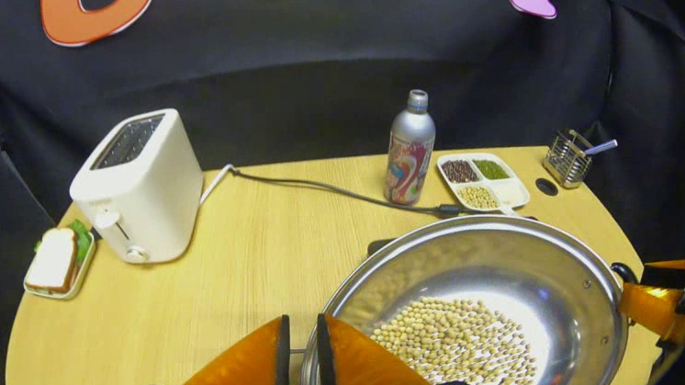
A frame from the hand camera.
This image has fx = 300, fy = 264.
Q1. Distance from the surface at (x=484, y=234) to the surface at (x=520, y=296) (centimeters)? Roughly is fine. Just the number.
A1. 10

Q2. Need depth of the surface at (x=237, y=382) from the camera. Measure in centimeters. Roughly is fine. Just the number.
A2. 7

Q3. Would you say the surface at (x=421, y=140) or the surface at (x=520, y=296) is farther from the camera?
A3. surface at (x=421, y=140)

Q4. Is the surface at (x=505, y=191) nearer the camera than the surface at (x=530, y=333), or is it the reverse?
A4. surface at (x=530, y=333)

Q5. Is the surface at (x=525, y=107) further away from the camera than the surface at (x=484, y=234)?
A5. Yes.

